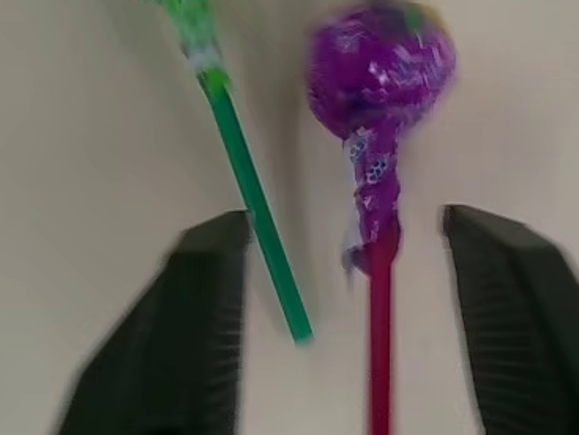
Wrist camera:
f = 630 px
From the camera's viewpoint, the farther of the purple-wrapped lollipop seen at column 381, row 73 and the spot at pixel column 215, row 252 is the purple-wrapped lollipop seen at column 381, row 73.
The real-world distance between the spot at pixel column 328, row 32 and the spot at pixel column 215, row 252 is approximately 0.05 metres.
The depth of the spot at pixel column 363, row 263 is 0.11 metres.
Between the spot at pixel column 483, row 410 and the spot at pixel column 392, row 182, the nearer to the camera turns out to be the spot at pixel column 483, row 410.
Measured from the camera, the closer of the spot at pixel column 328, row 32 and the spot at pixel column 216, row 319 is the spot at pixel column 216, row 319.
